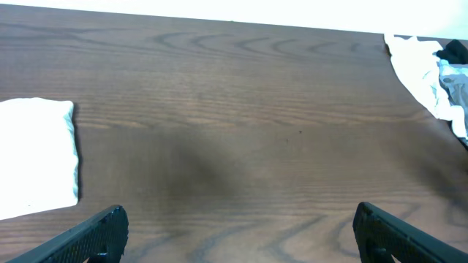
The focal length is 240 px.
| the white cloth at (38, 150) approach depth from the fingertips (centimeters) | 21.8 |
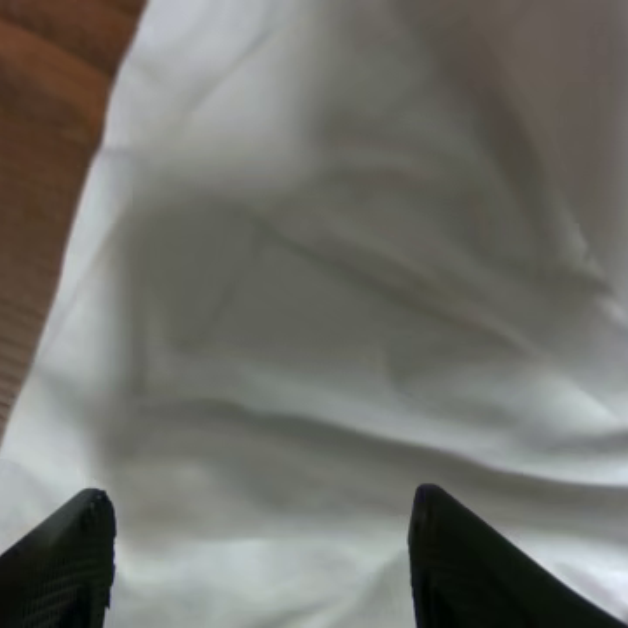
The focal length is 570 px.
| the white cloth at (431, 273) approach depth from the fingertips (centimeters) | 4.3 |
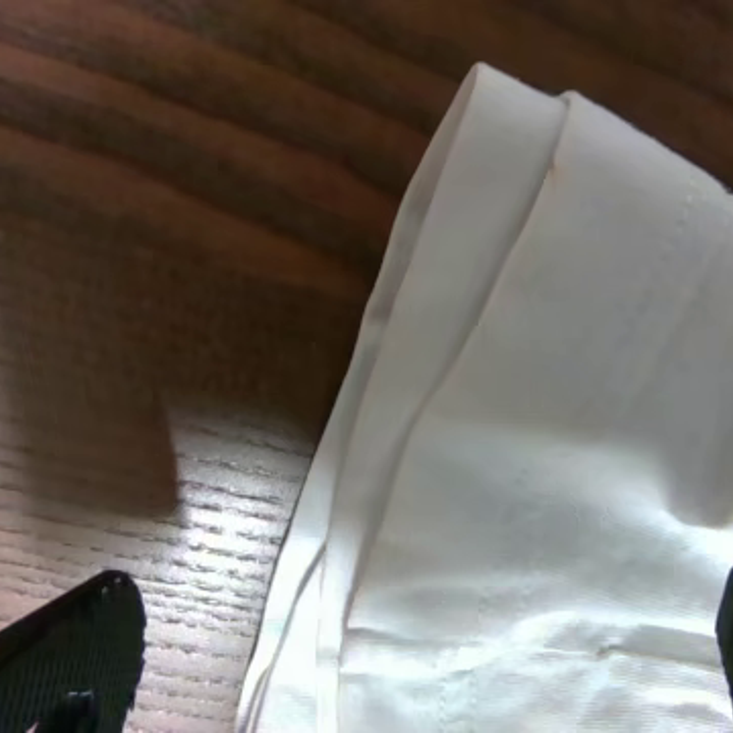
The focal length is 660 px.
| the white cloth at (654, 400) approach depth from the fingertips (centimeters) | 2.9 |
